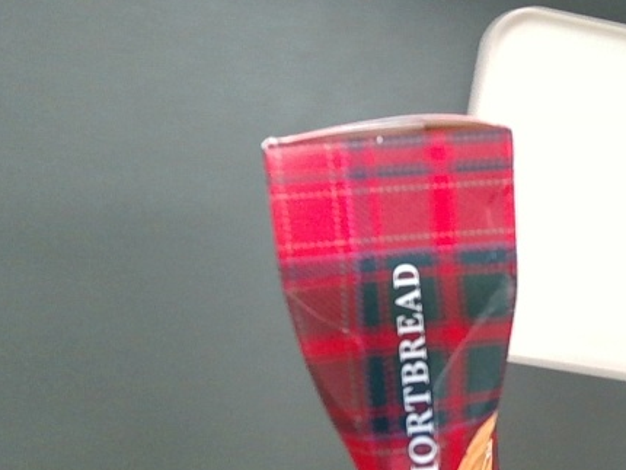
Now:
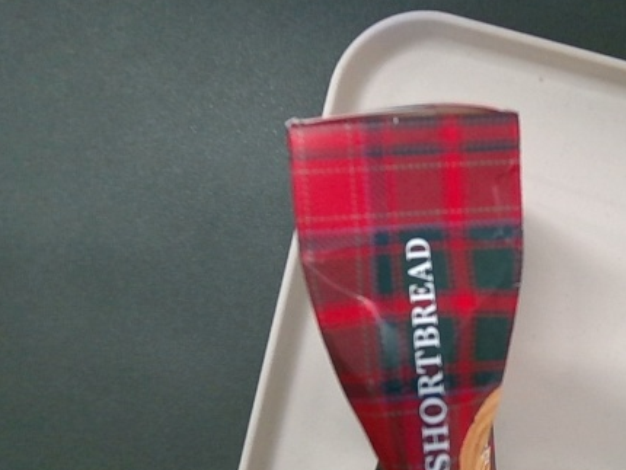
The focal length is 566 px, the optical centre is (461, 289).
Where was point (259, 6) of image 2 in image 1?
[438, 6]
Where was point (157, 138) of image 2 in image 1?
[392, 77]
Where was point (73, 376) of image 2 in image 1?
hidden
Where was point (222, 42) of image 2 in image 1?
[420, 26]
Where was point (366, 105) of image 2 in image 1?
[492, 54]
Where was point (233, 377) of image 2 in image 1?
hidden
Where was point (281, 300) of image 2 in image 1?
hidden
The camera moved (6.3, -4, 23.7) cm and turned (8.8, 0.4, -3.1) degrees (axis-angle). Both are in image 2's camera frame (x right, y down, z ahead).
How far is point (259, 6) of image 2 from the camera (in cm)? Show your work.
In image 1: (438, 6)
Lens distortion: small
Without the rotation = (438, 6) rotated by (-8.8, -0.4, 3.1) degrees = (448, 107)
Parallax in x = 448 - 259 = 189 px
Pixels from centre = 448 - 461 = -13 px
Depth = (focal length * move right - pixels from centre * move ahead) / parallax = (566 * 6.3 - (-13) * 23.7) / 189 = (3565.8 - (-308.1)) / 189 = 3873.9 / 189 = 20.5 cm
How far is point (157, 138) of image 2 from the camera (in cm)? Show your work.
In image 1: (392, 77)
Lens distortion: small
Without the rotation = (392, 77) rotated by (-8.8, -0.4, 3.1) degrees = (400, 168)
Parallax in x = 400 - 157 = 243 px
Pixels from centre = 400 - 461 = -61 px
Depth = (focal length * move right - pixels from centre * move ahead) / parallax = (566 * 6.3 - (-61) * 23.7) / 243 = (3565.8 - (-1445.7)) / 243 = 5011.5 / 243 = 20.6 cm
